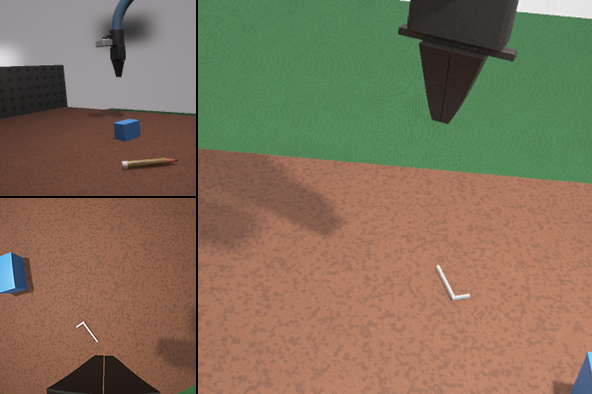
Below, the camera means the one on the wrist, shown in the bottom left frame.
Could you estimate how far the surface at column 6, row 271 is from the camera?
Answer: 25.8 cm
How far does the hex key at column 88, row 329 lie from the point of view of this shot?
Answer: 30.2 cm
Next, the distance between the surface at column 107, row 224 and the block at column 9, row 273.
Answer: 21.5 cm
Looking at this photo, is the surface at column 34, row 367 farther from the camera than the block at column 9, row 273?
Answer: yes
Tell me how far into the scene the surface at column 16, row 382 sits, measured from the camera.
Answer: 31.2 cm
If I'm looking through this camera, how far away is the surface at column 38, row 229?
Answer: 30.7 cm
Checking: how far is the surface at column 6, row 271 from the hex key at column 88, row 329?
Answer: 19.1 cm
